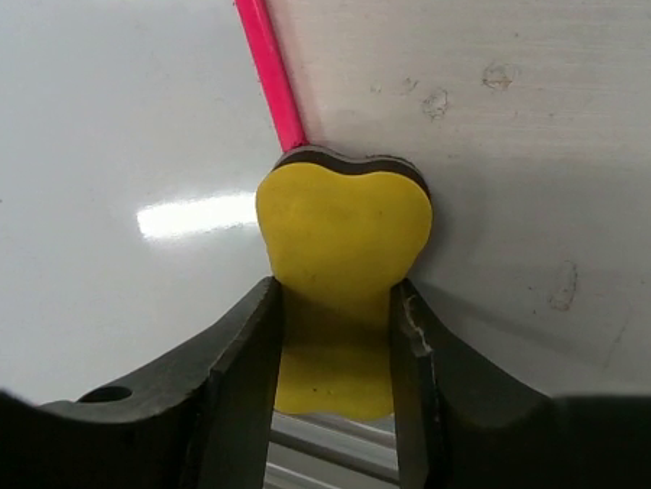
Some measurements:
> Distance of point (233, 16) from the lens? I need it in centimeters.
The camera is 14 centimeters from point (233, 16).
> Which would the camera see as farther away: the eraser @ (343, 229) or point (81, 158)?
Point (81, 158) sits farther back.
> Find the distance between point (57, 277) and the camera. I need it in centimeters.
The depth is 24 centimeters.
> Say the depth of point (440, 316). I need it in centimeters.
15 centimeters.
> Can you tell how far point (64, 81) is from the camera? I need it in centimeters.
Point (64, 81) sits about 19 centimeters away.
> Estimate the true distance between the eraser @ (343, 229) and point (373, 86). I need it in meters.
Estimated: 0.03 meters.
